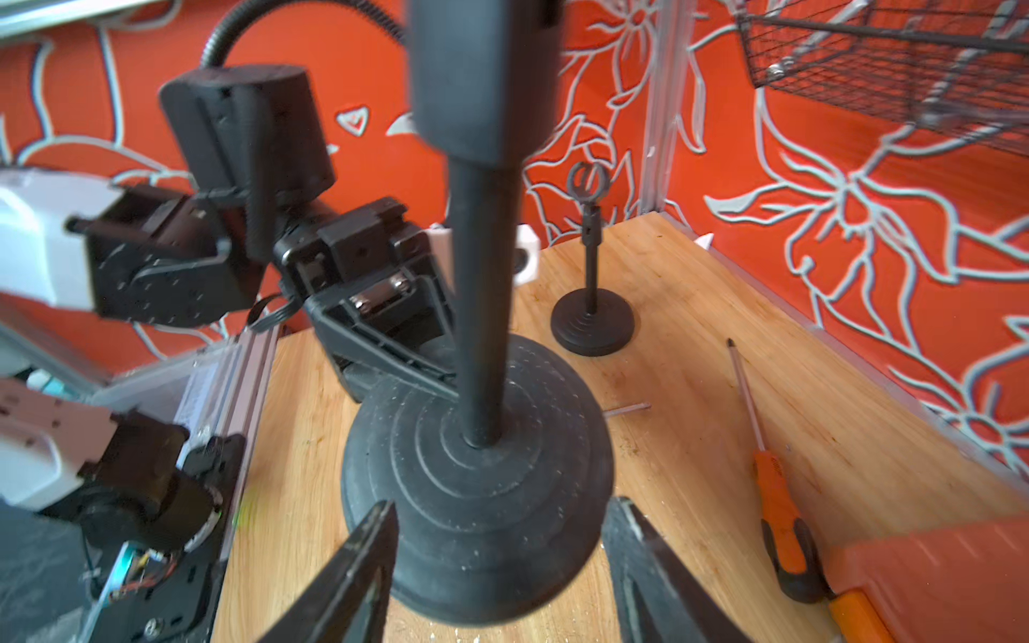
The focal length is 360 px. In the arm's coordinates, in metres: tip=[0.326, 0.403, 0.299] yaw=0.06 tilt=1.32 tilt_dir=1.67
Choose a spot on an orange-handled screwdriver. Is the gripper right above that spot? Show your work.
Orange-handled screwdriver: pixel (776, 502)
Spot straight below the gripper: (520, 566)
Gap right in the image ≈ 0.202 m
Gap up in the image ≈ 0.098 m
Image right, in the arm's axes = (cos(yaw), sin(yaw)) = (cos(0.06), sin(0.06)) = (0.998, 0.060)
Image up, in the arm's axes = (-sin(yaw), cos(yaw)) = (-0.060, 0.998)
Move = gap right × image right + gap up × image up = 0.202 × (0.998, 0.060) + 0.098 × (-0.060, 0.998) = (0.196, 0.110) m
Goal = tip + move = (0.326, 0.403) + (0.196, 0.110) = (0.522, 0.513) m
Distance to move = √(0.196² + 0.110²) = 0.225 m
Lined up (within 0.02 m)? 0.225 ≥ 0.02, so no
